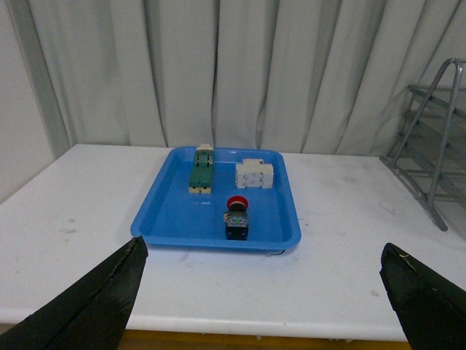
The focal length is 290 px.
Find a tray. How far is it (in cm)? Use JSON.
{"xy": [175, 218], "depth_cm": 51.0}
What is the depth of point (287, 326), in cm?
35.0
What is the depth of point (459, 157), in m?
0.498
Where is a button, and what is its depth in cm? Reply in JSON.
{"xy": [237, 216], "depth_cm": 46.5}
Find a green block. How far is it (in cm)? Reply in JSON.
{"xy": [201, 172], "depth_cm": 58.6}
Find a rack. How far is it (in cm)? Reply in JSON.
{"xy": [413, 189], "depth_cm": 61.0}
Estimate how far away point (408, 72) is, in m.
0.617
